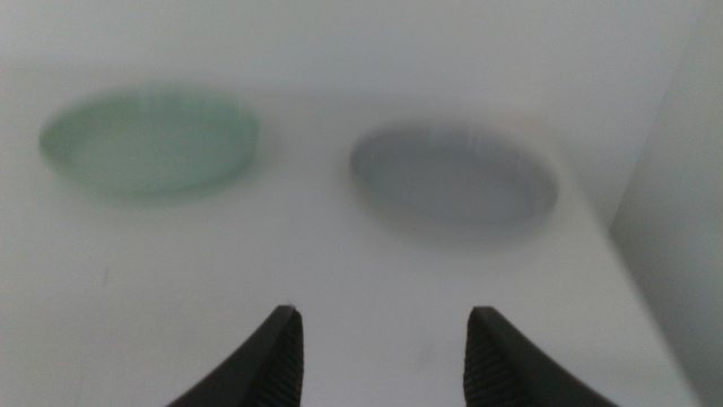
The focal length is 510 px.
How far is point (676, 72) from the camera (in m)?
0.601
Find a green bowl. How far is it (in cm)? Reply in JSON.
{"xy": [150, 139], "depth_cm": 53.9}
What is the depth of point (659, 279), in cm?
60.4
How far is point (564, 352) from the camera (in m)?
0.343
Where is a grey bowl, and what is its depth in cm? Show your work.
Pixel: (454, 182)
Edge pixels: (350, 159), (555, 193)
Span in the image = sqrt((555 - 350)**2 + (193 - 159)**2) = 208 px
Physical span ~ 19.9 cm
Distance from the camera = focal length * physical span / span in the image = 510 * 19.9 / 208 = 48.8 cm
